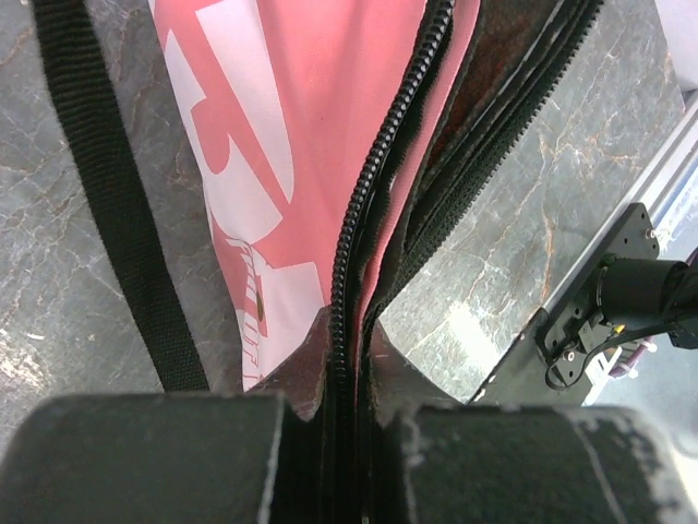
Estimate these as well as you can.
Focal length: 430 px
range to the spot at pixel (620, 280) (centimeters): 37.3
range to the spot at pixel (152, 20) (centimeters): 20.6
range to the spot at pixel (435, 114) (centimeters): 8.5
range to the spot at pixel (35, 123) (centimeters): 18.6
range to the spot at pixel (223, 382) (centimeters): 23.4
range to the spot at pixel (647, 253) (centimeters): 43.8
